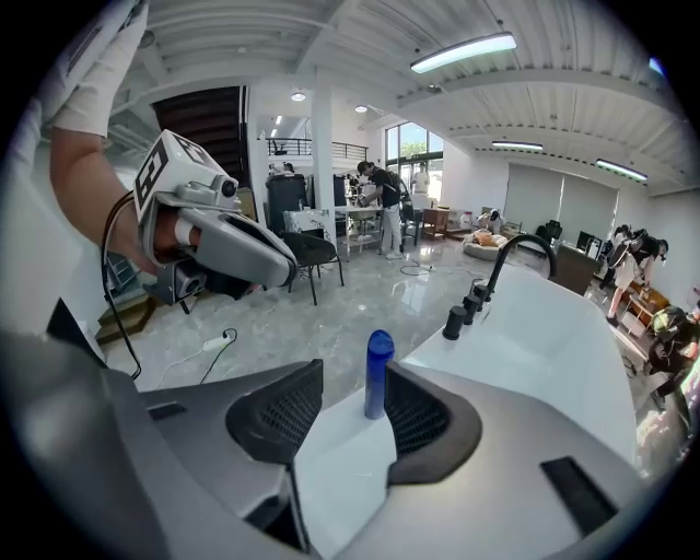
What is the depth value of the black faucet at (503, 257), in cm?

about 45.2 centimeters

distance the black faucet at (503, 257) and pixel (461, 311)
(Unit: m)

about 0.305 meters

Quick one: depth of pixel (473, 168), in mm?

about 3465 millimeters

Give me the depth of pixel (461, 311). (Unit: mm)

about 373 millimeters

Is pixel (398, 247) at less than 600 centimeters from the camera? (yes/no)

yes

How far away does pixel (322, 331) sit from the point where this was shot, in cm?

about 125.6 centimeters

